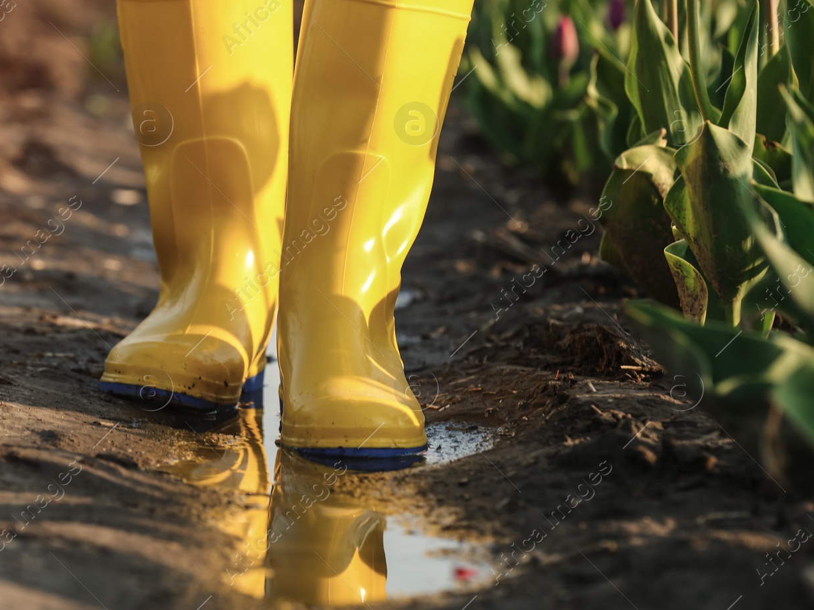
How far is the left yellow rubber boot at pixel [363, 185] to the green tulip leaf at pixel [716, 212] (cm)? Roughly is fine.

24cm

Tell me the distance from the viewpoint to the left yellow rubber boot at pixel [363, 185]. (Unit: cm) Roughly is fine.

110cm

